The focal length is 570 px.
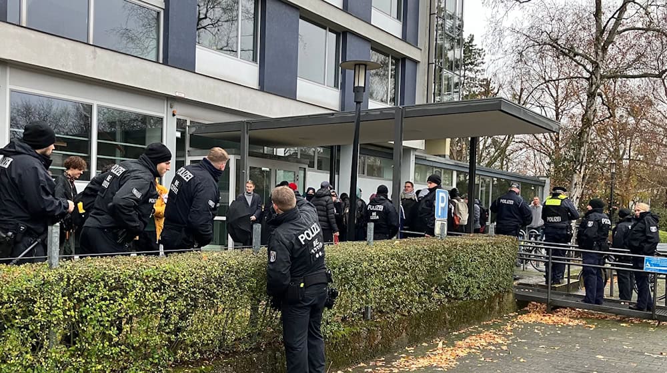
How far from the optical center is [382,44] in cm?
1955

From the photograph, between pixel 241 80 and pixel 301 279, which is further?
pixel 241 80

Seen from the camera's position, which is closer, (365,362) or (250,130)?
(365,362)

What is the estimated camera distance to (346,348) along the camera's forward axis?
20.5 ft

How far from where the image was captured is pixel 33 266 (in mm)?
3967

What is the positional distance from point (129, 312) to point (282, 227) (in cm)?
140

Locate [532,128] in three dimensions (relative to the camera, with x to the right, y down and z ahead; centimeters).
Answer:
(375, -110, 1073)

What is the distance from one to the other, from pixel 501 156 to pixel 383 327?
102 feet

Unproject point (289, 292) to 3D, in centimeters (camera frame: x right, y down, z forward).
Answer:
(-38, 90, 482)

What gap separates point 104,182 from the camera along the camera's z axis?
17.5 ft

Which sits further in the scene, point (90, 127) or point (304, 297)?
point (90, 127)

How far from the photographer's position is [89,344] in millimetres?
3938

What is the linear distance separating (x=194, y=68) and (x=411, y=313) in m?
8.24

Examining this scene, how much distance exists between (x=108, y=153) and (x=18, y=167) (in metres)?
7.13

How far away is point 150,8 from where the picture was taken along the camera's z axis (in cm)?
1227

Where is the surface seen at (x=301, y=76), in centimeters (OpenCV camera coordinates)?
(-93, -322, 1670)

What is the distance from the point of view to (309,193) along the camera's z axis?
1192 centimetres

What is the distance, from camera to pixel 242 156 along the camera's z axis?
1225 centimetres

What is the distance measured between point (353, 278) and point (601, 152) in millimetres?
30431

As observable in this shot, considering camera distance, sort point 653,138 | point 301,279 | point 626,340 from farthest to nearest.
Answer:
point 653,138
point 626,340
point 301,279

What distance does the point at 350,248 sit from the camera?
652 centimetres

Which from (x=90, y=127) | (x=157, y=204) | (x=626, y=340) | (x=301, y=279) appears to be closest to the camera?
(x=301, y=279)

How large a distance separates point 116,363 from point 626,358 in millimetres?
6117
